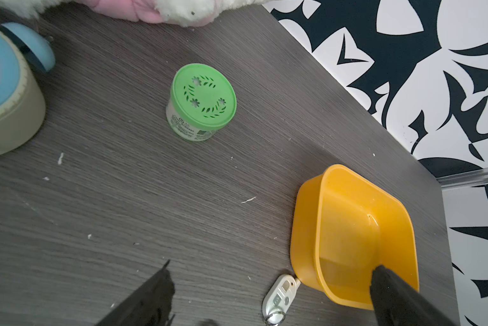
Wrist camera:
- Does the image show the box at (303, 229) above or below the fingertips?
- In the image, the box at (303, 229) is above the fingertips.
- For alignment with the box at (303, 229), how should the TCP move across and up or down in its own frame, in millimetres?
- Go 45 millimetres right and 110 millimetres down.
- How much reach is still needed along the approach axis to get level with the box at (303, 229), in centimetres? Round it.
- The box at (303, 229) is 15 centimetres ahead.
